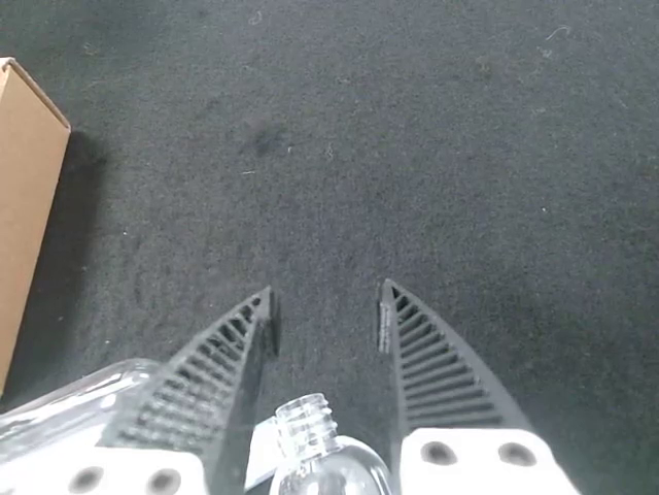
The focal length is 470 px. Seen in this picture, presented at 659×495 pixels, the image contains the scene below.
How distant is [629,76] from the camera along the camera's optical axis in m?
0.239

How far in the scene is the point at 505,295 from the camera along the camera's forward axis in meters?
0.195

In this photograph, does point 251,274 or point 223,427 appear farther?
point 251,274

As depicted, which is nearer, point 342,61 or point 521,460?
point 521,460

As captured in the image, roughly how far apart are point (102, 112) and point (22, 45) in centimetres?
10.2

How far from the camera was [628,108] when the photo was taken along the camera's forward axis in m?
0.230

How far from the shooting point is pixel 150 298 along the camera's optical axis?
21.6cm

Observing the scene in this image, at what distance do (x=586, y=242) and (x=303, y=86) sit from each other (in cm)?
16.5

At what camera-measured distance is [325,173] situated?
23.5 centimetres

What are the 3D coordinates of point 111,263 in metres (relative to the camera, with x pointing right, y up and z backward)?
(-0.103, -0.010, -0.227)

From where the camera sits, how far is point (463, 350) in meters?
0.105

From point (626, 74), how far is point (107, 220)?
0.276m

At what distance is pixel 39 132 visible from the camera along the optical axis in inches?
9.42

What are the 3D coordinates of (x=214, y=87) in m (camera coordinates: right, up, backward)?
(-0.064, 0.091, -0.273)

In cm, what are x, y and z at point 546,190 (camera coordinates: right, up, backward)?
(10.2, 2.4, -21.5)

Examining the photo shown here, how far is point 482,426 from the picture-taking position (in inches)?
3.54

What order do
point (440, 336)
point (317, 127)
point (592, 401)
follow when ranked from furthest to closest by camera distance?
point (317, 127), point (592, 401), point (440, 336)

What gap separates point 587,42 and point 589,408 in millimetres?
193

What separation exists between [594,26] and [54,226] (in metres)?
0.310

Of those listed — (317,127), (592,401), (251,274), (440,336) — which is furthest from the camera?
(317,127)

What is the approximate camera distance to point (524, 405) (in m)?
0.175

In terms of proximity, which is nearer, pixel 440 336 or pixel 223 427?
pixel 223 427

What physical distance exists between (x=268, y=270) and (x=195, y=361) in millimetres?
109
